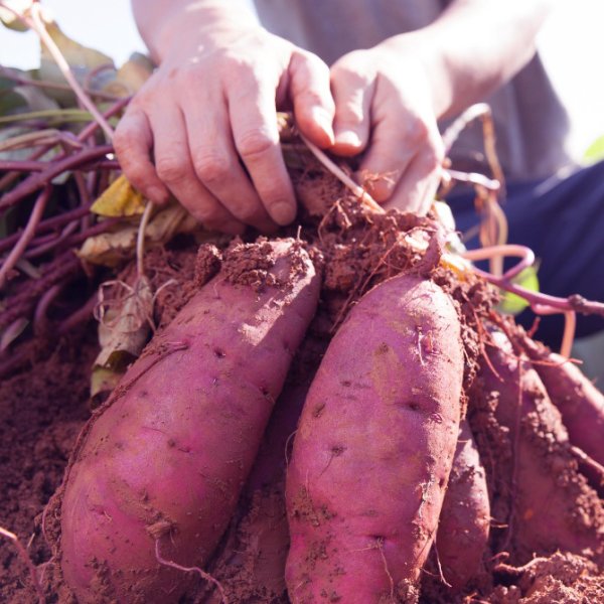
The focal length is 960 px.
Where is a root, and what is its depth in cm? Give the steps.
Pixel: (191, 570)
Endpoints: (155, 551), (228, 600)
Size in pixels = sqrt((228 - 155)^2 + (600 - 551)^2) = 88 px
True size ≈ 3.7 cm
Depth = focal length * true size / size in pixels = 960 * 3.7 / 88 = 40.4 cm
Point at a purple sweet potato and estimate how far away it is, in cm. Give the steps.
Pixel: (182, 430)
Endpoints: (83, 602), (291, 240)
Size in pixels = sqrt((291 - 83)^2 + (602 - 240)^2) = 418 px
True size ≈ 18.8 cm
Depth = focal length * true size / size in pixels = 960 * 18.8 / 418 = 43.2 cm
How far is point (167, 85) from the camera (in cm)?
53.4
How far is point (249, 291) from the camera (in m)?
0.46
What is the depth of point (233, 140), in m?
0.51
